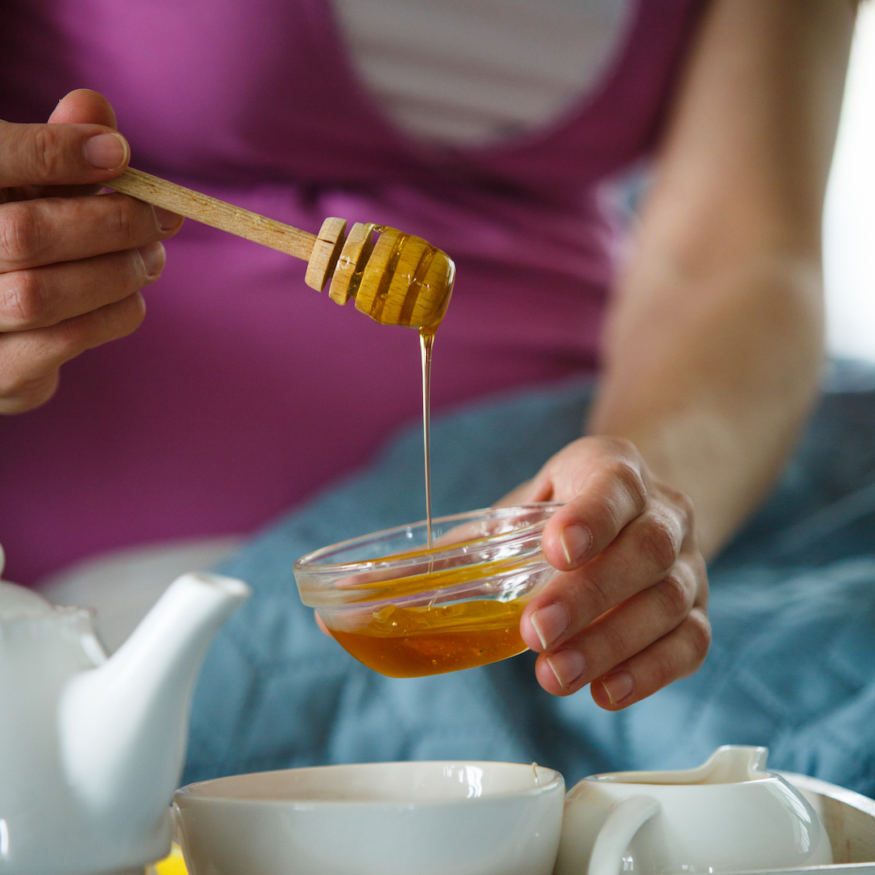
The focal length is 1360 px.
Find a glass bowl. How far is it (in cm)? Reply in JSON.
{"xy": [430, 590], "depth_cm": 41.8}
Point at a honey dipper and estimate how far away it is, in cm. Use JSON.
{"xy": [328, 253], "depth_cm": 42.1}
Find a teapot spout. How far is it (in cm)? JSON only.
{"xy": [143, 707], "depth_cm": 34.0}
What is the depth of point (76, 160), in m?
0.426
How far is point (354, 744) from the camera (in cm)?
53.9
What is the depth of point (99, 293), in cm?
46.3
